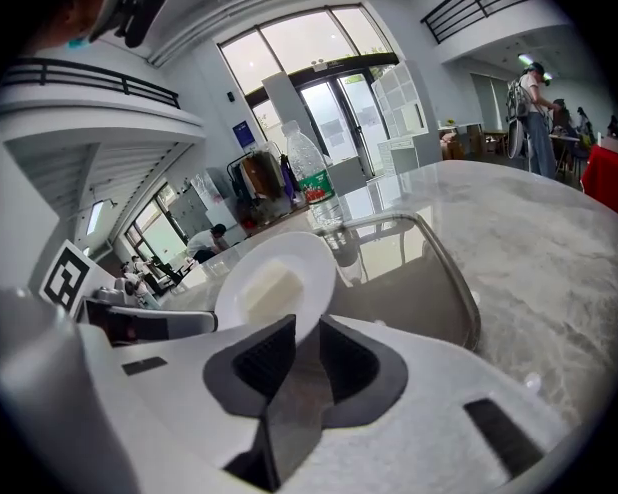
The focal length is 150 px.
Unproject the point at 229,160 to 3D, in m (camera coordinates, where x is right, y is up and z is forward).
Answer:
(-1.532, 1.652, 2.434)

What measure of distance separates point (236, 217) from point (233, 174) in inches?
30.84

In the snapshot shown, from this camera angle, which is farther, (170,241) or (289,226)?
(170,241)

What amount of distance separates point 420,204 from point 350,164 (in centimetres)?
145.0

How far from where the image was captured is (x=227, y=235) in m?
2.693

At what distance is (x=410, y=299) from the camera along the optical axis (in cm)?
13.4

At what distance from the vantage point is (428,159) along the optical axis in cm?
165.0

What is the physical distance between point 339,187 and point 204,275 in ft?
5.014

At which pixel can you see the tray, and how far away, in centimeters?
(425, 281), 13.9 centimeters

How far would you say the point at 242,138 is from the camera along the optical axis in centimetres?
227.2

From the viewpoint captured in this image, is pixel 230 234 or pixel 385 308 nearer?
pixel 385 308

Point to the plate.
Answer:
(307, 255)

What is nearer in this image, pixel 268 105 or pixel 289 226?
pixel 289 226

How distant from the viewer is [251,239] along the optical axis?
0.524 meters

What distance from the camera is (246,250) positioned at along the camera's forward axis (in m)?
0.448

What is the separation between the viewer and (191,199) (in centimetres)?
235.7

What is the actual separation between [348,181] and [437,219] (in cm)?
152.0

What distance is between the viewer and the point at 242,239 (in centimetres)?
273.8

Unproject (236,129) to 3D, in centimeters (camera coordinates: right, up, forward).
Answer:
(-135.1, 217.1, 217.7)
